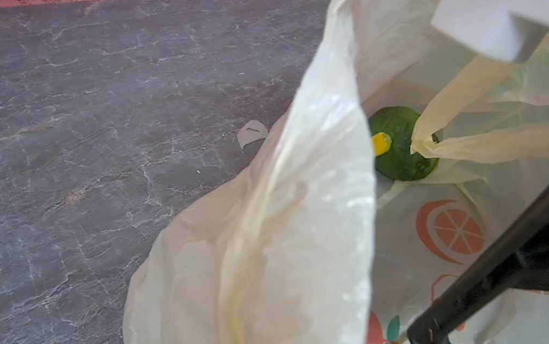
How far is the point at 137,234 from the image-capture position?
0.298 meters

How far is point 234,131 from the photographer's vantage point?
39.1 cm

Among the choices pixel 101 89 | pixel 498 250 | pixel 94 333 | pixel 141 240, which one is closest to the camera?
pixel 498 250

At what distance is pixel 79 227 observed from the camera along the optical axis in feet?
0.978

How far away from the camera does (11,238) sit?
28.7 centimetres

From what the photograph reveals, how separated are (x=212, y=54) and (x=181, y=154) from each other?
173 millimetres

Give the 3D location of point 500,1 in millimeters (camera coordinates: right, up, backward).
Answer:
(67, 47, -112)

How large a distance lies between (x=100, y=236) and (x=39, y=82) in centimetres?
22.3

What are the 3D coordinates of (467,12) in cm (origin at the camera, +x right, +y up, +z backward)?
(6.1, 4.6, -11.9)

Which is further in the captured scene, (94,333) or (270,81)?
(270,81)

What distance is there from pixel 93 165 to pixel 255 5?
1.175 ft

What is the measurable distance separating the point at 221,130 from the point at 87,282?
0.188m

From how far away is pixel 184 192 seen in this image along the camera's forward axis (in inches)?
13.02

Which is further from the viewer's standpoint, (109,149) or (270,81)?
(270,81)

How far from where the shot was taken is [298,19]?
56.2 cm

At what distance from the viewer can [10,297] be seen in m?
0.255

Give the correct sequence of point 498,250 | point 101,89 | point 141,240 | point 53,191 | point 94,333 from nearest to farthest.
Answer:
point 498,250 → point 94,333 → point 141,240 → point 53,191 → point 101,89

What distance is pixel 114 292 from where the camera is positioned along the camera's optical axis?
263 mm

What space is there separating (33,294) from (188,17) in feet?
1.325

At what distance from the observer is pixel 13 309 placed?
250 mm

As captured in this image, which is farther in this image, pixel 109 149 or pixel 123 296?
pixel 109 149

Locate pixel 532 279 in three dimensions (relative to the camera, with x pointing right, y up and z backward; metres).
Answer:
(0.065, -0.025, -0.088)

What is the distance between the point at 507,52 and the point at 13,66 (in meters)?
0.494
